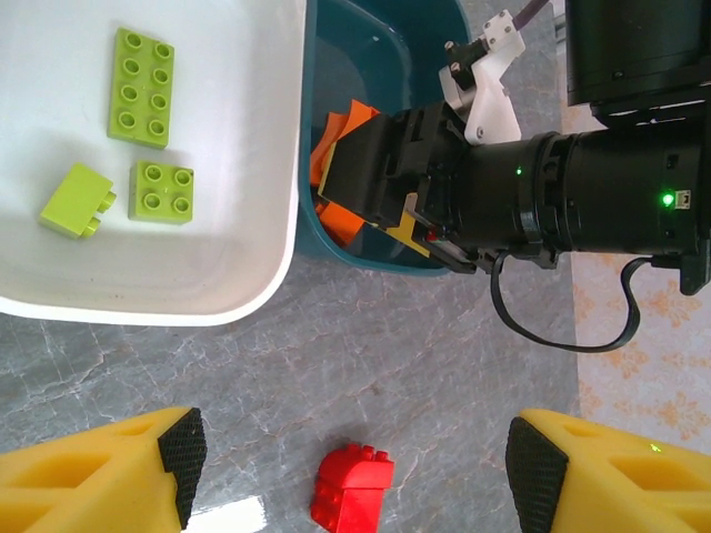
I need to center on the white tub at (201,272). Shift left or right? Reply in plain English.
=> I'm going with left.
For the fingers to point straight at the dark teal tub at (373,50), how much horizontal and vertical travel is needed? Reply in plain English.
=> Shift it 1cm right and 8cm up.
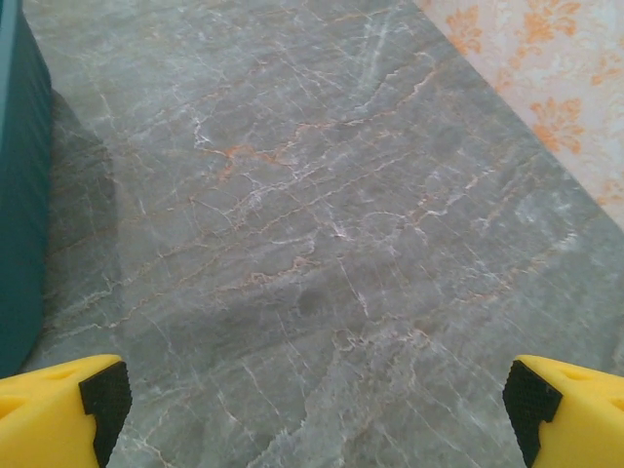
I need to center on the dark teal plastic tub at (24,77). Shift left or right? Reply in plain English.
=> I'm going with left.
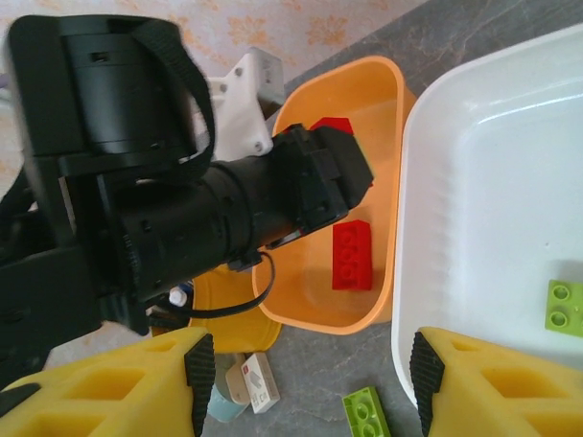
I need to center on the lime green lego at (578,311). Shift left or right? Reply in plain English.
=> I'm going with right.
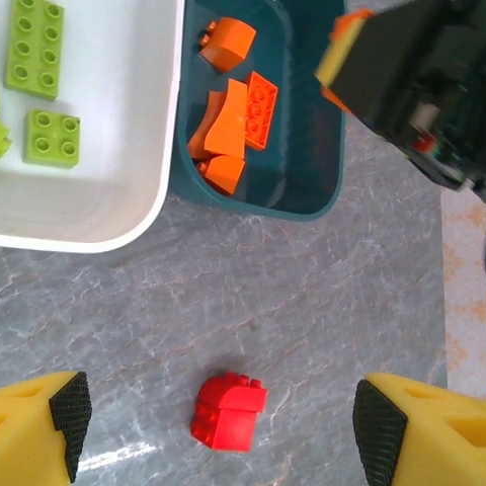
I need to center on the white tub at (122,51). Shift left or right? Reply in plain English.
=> I'm going with left.
